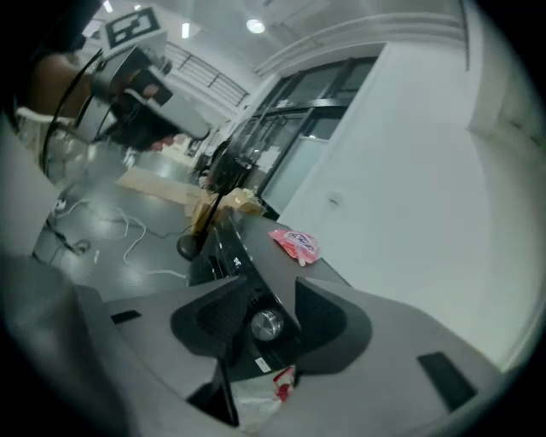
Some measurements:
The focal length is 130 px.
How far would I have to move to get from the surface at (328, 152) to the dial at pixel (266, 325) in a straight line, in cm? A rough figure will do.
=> 132
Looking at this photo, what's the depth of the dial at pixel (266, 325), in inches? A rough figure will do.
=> 8
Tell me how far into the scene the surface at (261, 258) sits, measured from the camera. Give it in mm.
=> 347
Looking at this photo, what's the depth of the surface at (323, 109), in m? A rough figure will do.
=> 1.64
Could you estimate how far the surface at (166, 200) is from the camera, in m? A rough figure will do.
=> 1.60
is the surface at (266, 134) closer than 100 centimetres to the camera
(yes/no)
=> no
